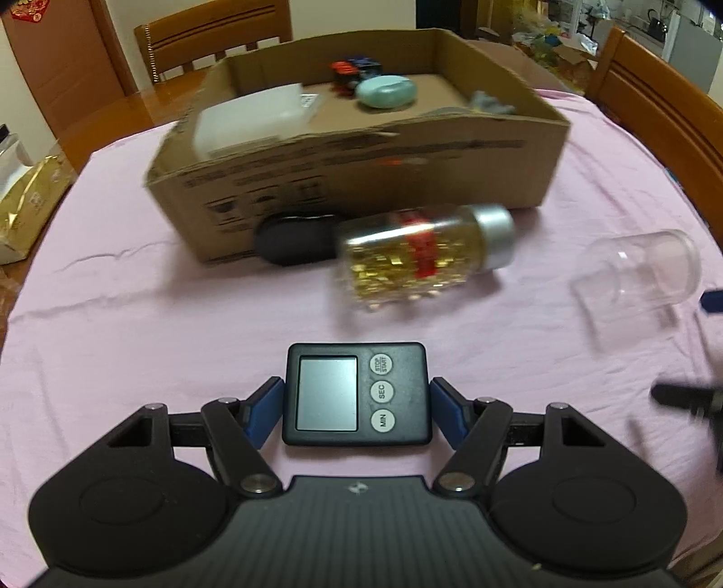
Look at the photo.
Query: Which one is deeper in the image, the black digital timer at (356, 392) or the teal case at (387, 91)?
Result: teal case
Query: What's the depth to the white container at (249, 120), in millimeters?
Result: 205
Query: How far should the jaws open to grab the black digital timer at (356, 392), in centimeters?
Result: 6.3
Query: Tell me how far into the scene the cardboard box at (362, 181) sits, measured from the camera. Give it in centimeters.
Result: 17.8
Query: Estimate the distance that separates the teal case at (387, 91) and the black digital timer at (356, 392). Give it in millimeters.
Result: 265
